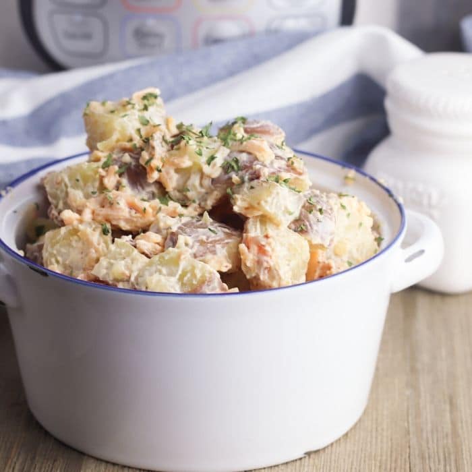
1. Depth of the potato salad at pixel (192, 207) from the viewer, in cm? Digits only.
40.4
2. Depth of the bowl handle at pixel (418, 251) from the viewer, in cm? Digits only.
42.8
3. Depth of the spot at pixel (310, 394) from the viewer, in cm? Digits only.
39.7
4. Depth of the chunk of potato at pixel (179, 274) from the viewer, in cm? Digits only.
37.5
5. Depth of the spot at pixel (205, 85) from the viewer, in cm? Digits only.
57.5
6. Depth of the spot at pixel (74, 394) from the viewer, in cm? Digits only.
39.9
